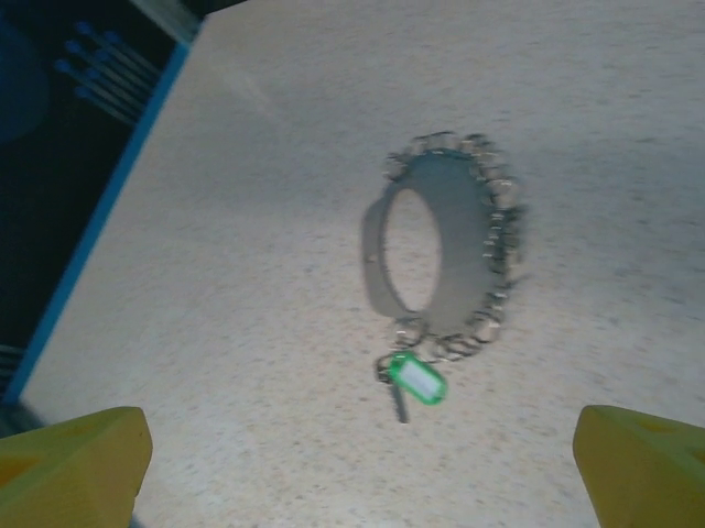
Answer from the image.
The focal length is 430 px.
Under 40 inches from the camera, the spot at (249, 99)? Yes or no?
Yes
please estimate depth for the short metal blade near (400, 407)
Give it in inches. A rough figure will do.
12 inches
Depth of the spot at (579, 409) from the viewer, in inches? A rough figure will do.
10 inches
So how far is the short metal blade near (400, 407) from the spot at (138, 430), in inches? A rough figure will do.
10 inches
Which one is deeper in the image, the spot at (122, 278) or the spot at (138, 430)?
The spot at (122, 278)
